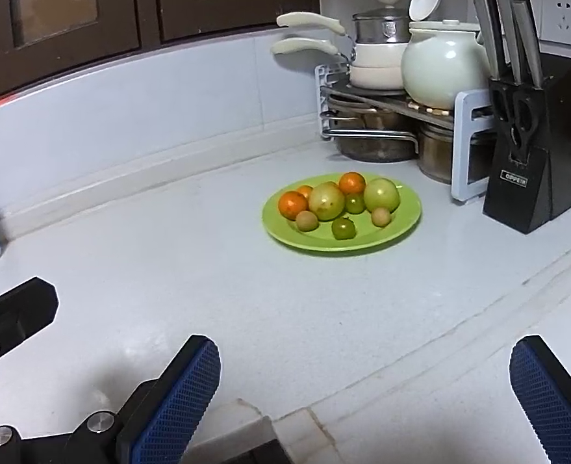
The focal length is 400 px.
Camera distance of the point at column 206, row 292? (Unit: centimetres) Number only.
45.8
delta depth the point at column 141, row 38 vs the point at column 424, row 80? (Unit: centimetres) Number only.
18.1
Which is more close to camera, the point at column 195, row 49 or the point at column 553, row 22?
point at column 553, row 22
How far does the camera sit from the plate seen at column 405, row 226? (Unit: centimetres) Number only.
48.6
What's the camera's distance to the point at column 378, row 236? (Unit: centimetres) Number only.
48.1
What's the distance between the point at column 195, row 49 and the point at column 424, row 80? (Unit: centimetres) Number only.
43.0
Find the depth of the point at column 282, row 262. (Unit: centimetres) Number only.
49.2
